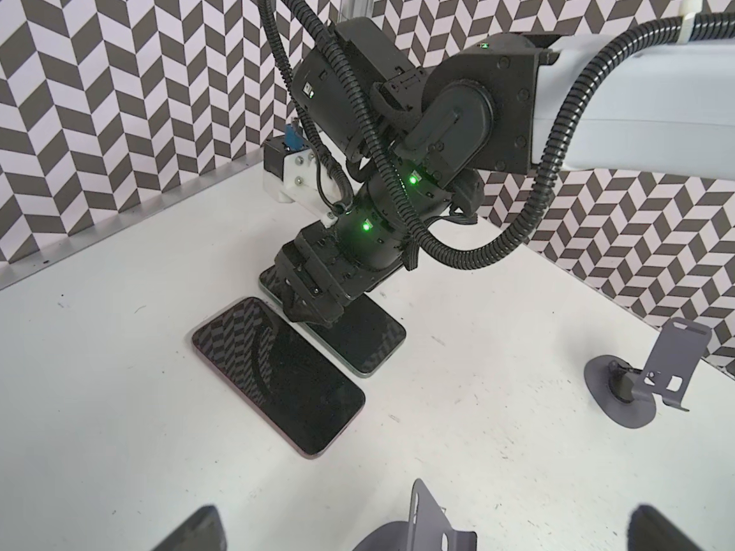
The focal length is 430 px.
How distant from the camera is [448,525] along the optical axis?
262 millimetres

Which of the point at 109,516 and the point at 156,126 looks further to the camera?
the point at 156,126

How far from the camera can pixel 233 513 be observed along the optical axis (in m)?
0.309

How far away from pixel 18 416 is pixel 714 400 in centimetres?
66.8

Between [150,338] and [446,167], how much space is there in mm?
288

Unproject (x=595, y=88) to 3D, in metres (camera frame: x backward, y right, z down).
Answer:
(-0.190, 0.107, -0.082)

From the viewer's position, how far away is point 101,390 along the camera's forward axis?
349mm

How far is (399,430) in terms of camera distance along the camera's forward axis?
0.371 metres

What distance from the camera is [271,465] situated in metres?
0.334

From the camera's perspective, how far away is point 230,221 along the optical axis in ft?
1.615

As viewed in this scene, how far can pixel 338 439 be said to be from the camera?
356mm

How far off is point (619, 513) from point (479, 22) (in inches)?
20.97

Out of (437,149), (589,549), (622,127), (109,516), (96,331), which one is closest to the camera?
(622,127)

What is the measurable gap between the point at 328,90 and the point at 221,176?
30.8cm

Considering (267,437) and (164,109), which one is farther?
(164,109)

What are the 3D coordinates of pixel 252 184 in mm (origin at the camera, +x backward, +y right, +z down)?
(-539, -133, -101)

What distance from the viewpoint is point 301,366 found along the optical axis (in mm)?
385

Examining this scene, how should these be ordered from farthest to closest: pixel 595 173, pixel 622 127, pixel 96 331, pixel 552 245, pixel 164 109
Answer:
pixel 552 245, pixel 595 173, pixel 164 109, pixel 96 331, pixel 622 127

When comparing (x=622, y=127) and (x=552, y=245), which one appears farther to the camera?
(x=552, y=245)

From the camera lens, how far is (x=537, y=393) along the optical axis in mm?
422

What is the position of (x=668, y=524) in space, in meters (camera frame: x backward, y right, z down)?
(-0.072, 0.055, 0.043)

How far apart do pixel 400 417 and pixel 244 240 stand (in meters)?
0.242

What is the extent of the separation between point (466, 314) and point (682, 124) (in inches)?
12.34
